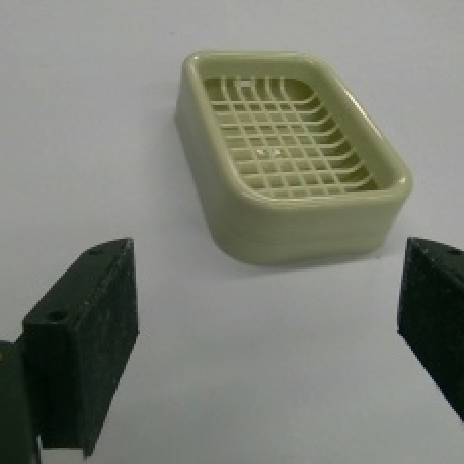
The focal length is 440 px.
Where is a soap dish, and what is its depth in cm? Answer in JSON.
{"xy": [302, 177], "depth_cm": 20.0}
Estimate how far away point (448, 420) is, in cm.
15.5
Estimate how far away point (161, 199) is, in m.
0.204
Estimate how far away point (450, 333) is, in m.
0.084
